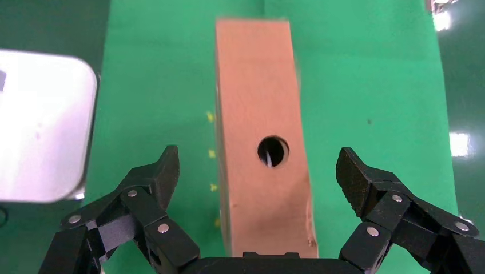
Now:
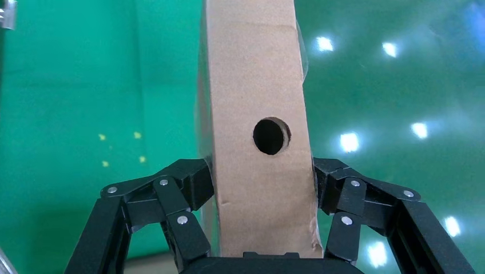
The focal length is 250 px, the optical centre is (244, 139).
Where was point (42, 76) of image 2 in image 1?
[145, 31]
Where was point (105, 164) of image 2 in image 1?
[209, 153]
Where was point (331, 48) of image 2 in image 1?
out of view
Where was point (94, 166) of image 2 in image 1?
[196, 155]
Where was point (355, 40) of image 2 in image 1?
out of view
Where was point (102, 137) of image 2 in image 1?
[208, 116]
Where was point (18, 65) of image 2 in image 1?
[121, 17]
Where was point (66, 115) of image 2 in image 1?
[168, 83]
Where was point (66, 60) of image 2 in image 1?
[173, 12]
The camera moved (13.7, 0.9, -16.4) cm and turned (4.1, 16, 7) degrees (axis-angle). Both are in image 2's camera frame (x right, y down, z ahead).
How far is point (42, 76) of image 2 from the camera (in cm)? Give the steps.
In image 1: (145, 31)
Lens distortion: small
Without the rotation = (145, 31) rotated by (-4.1, -16, -7) degrees = (42, 54)
Shift in y = 54 - 76 = -22 px
Pixels from centre = 54 - 139 = -85 px
Depth = (focal length * move down - pixels from centre * move ahead) / shift = (250 * 0.9 - (-85) * (-16.4)) / (-22) = (225 - 1394) / (-22) = -1169 / (-22) = 53.1 cm
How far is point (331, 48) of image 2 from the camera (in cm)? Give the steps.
In image 1: out of view, so can't triangulate
Depth ~ 71.0 cm
